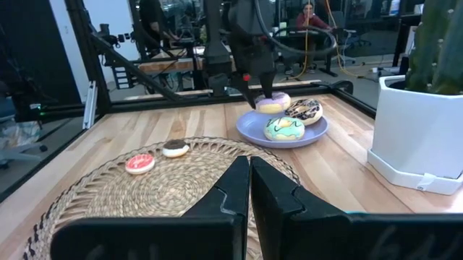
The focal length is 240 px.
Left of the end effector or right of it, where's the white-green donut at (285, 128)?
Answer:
right
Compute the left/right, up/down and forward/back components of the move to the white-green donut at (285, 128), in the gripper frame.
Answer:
Right 0.096 m, down 0.105 m and forward 0.344 m
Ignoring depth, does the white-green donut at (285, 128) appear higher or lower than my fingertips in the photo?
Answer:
Higher
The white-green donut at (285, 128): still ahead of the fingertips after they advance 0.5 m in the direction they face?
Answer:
No
